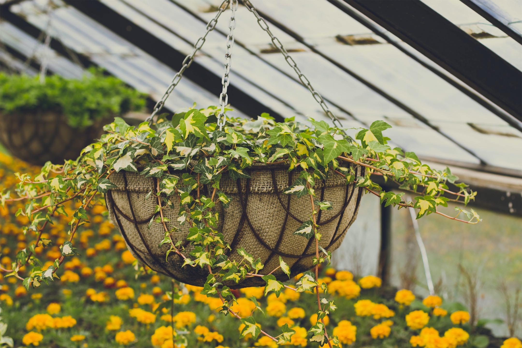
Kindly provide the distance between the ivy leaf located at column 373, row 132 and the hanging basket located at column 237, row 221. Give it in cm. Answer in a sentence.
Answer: The 3D distance between the ivy leaf located at column 373, row 132 and the hanging basket located at column 237, row 221 comes to 24.8cm.
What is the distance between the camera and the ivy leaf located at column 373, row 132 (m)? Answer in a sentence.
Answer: Seen from the camera, the ivy leaf located at column 373, row 132 lies at a depth of 0.851m.
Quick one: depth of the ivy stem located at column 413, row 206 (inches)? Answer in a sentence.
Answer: The estimated depth of the ivy stem located at column 413, row 206 from the camera is 34.6in.
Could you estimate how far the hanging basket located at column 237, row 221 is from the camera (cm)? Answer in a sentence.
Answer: From the viewpoint of this photo, the hanging basket located at column 237, row 221 is 81.3cm away.
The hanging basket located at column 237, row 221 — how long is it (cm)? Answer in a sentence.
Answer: The longest measurement of the hanging basket located at column 237, row 221 is around 36.0cm.
